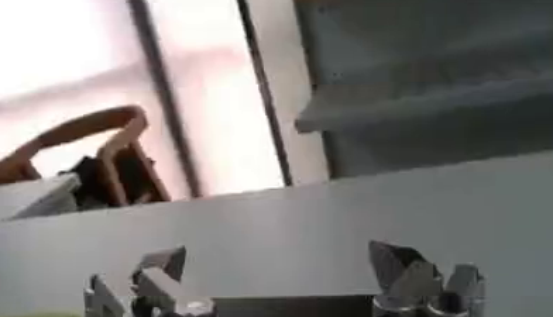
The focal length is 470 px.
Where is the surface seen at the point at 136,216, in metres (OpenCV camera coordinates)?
(-0.194, 0.080, 0.643)

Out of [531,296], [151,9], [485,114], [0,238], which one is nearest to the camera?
[531,296]

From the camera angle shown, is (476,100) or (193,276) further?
(476,100)

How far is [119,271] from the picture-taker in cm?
50.5

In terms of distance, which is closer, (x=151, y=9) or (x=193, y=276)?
(x=193, y=276)

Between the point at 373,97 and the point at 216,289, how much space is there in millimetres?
814

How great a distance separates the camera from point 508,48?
1235mm

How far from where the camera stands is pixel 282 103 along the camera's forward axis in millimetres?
1616

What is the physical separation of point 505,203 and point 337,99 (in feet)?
2.64

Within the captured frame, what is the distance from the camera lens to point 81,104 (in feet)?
6.87

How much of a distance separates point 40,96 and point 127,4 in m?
0.69

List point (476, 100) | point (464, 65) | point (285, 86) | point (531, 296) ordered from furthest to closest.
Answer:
point (285, 86)
point (464, 65)
point (476, 100)
point (531, 296)

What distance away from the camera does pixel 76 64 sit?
202.0 cm

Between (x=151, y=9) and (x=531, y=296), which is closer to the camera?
(x=531, y=296)

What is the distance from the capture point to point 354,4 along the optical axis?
136.2 centimetres

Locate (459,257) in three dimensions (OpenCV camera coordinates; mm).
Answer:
(145, 79, 374)

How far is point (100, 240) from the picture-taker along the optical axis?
23.58 inches

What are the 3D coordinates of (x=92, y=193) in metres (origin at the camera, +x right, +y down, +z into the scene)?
(-0.660, 0.126, 1.659)

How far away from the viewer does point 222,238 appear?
51.3cm

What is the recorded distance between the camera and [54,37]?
78.96 inches

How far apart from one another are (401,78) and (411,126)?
0.754 ft

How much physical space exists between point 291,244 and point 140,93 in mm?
1663

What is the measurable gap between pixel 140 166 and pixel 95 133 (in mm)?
389
